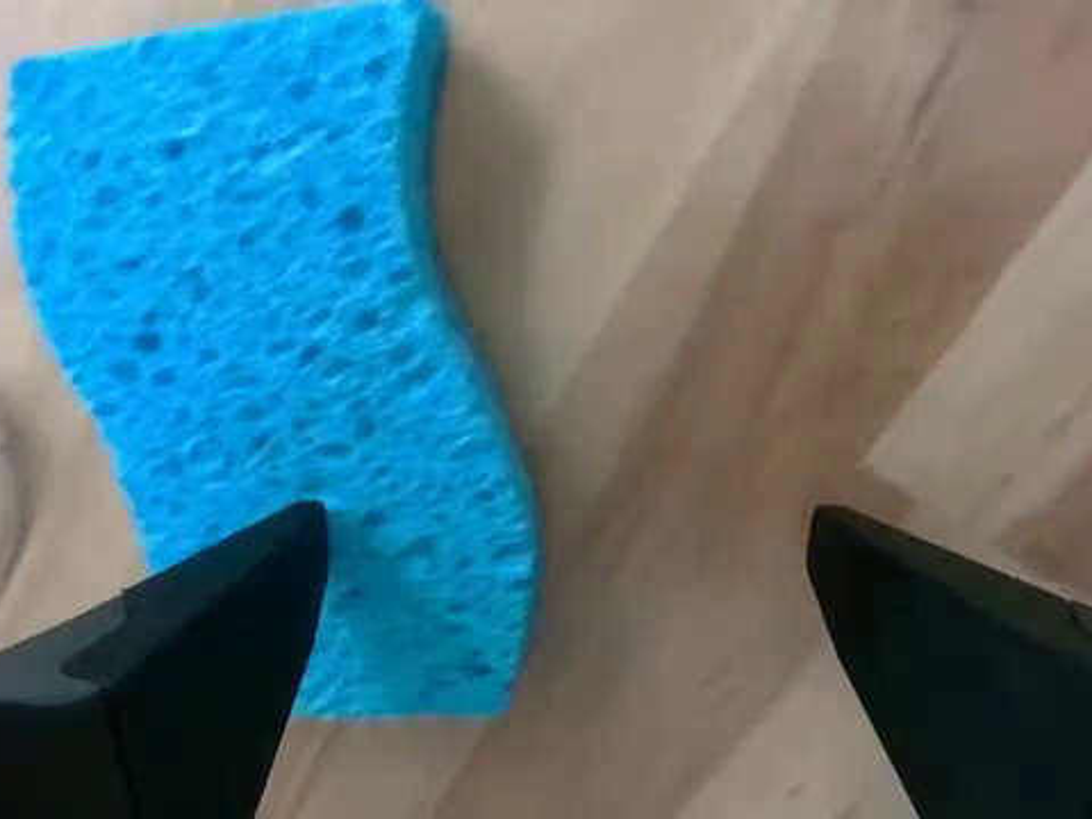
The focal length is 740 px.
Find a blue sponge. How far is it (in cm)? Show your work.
Position in the image: (253, 328)
Endpoints: (95, 417), (468, 347)
Span in the image = √((468 - 95)² + (417 - 347)²) = 380 px
Actual span ≈ 5.9 cm
Depth = focal length · actual span / span in the image = 740 · 5.9 / 380 = 11.5 cm
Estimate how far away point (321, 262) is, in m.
0.104
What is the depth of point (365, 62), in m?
0.098
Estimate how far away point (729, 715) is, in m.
0.121
